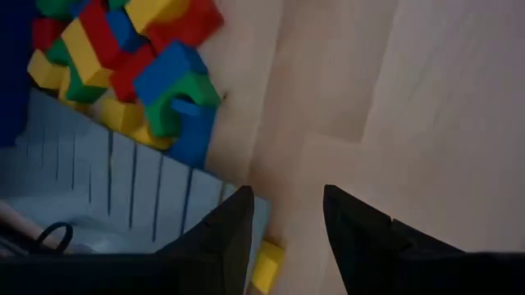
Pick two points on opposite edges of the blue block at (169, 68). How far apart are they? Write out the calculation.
True span ≈ 6.6 cm
Endpoints: (134, 87), (198, 53)
Span in the image = √((198 − 134)² + (87 − 53)²) = 72 px
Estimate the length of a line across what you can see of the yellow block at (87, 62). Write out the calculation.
True span ≈ 6.6 cm
Endpoints: (66, 28), (103, 87)
Span in the image = √((103 − 66)² + (87 − 28)²) = 70 px
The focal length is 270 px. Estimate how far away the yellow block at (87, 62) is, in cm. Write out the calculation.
Depth = focal length × true span ÷ span in the image = 270 × 6.6 ÷ 70 = 25.5 cm
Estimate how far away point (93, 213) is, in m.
0.28
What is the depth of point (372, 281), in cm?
6.9
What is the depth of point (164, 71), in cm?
22.9
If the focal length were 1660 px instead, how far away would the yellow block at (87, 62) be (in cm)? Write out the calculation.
Depth = focal length × true span ÷ span in the image = 1660 × 6.6 ÷ 70 = 156.5 cm
